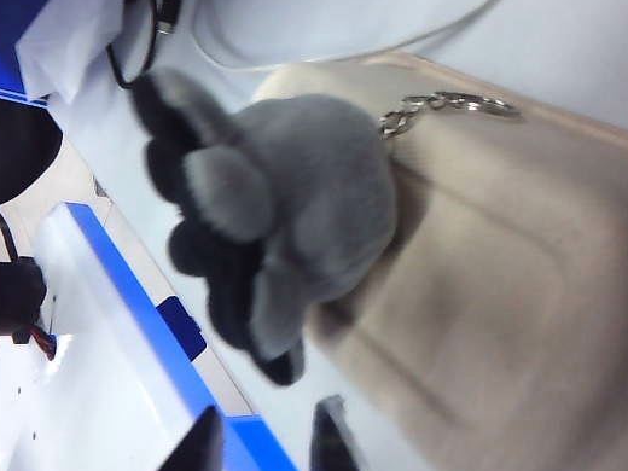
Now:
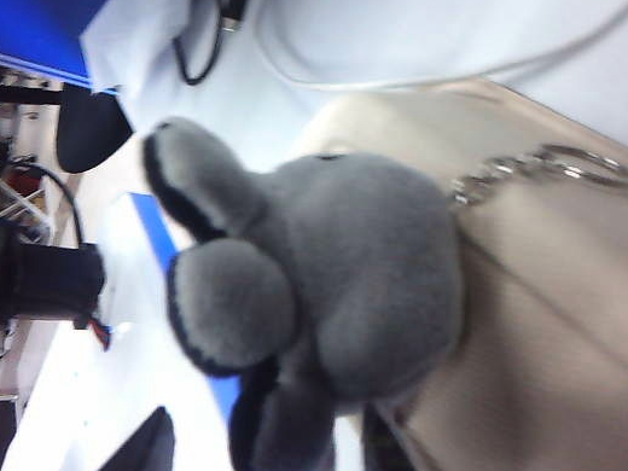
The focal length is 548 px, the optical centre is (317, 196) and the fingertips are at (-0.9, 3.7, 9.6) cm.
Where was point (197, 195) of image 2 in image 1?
[192, 112]
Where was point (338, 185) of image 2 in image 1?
[297, 113]
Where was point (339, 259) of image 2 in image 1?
[303, 165]
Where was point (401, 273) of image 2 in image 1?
[350, 174]
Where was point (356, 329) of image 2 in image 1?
[321, 218]
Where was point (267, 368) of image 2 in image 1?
[254, 253]
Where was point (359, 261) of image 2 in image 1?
[318, 166]
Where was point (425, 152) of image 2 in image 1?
[357, 99]
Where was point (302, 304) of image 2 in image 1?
[279, 200]
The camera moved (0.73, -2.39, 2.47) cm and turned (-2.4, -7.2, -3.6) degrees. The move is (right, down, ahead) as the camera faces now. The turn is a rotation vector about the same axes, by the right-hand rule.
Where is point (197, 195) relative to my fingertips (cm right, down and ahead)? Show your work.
Match in image 1: (192, 112)
Lens distortion: small
With the camera's turn undone = (192, 112) rotated by (2.4, 7.2, 3.6) degrees = (268, 85)
Parallax in y = 85 - 195 = -110 px
Pixels from centre = 85 - 196 = -111 px
Depth = (focal length · move down - pixels from centre · move ahead) / parallax = (548 · (-2.39) - (-111) · 2.47) / (-110) = (-1309.72 - (-274.17)) / (-110) = -1035.55 / (-110) = 9.4 cm
Right of the camera = (x - centre x) · depth / focal length = (197 - 317) · 9.4 / 548 = -2.1 cm
Down from the camera = (y - centre y) · depth / focal length = (195 - 196) · 9.4 / 548 = 0.0 cm
Offset = (right, down, depth) - fingertips = (-2.1, 0.0, 9.4) - (-0.9, 3.7, 9.6) = (-1.2, -3.7, -0.2) cm
If I closed now, would that point be between the fingertips? no
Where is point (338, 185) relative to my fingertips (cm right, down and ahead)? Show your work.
Match in image 1: (297, 113)
Lens distortion: small
With the camera's turn undone = (297, 113) rotated by (2.4, 7.2, 3.6) degrees = (372, 90)
Parallax in y = 90 - 185 = -95 px
Pixels from centre = 90 - 196 = -106 px
Depth = (focal length · move down - pixels from centre · move ahead) / parallax = (548 · (-2.39) - (-106) · 2.47) / (-95) = (-1309.72 - (-261.82)) / (-95) = -1047.9 / (-95) = 11.0 cm
Right of the camera = (x - centre x) · depth / focal length = (338 - 317) · 11.0 / 548 = 0.4 cm
Down from the camera = (y - centre y) · depth / focal length = (185 - 196) · 11.0 / 548 = -0.2 cm
Offset = (right, down, depth) - fingertips = (0.4, -0.2, 11.0) - (-0.9, 3.7, 9.6) = (1.3, -3.9, 1.4) cm
If I closed now, would that point be between the fingertips? no
